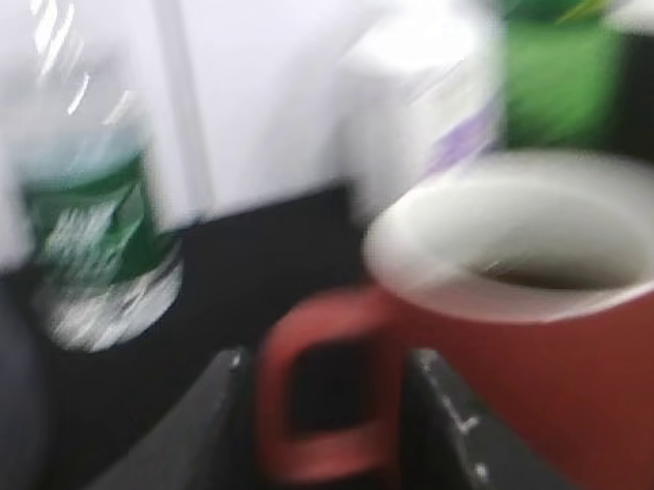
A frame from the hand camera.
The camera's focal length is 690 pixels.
Between the surface at <270, 73> and the surface at <405, 270>, which is nearer the lens?
A) the surface at <270, 73>
B) the surface at <405, 270>

B)

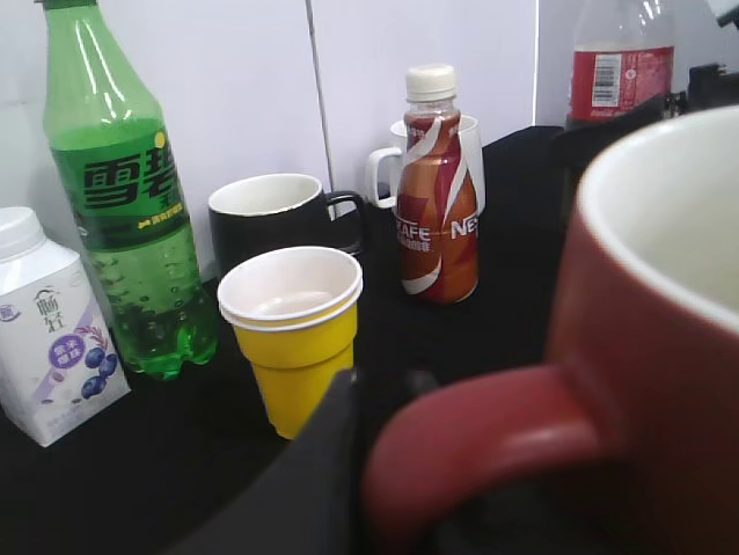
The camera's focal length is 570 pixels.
Between the surface at <556, 60> and the surface at <472, 213>, which is nearer the lens?
A) the surface at <472, 213>
B) the surface at <556, 60>

A)

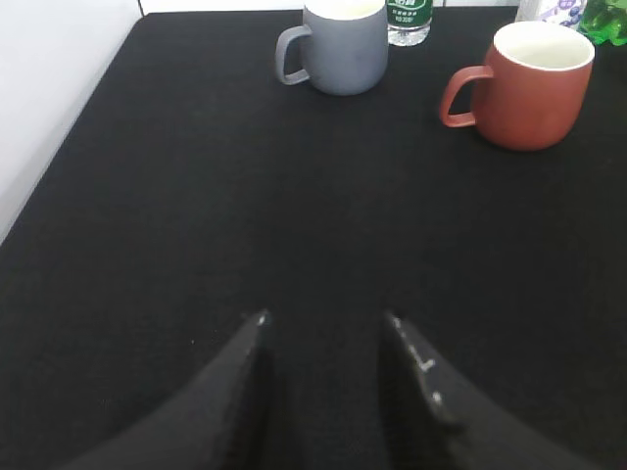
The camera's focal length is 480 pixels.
Between the surface at <565, 124> and the surface at <207, 281>, which is nearer the lens?
A) the surface at <207, 281>
B) the surface at <565, 124>

A)

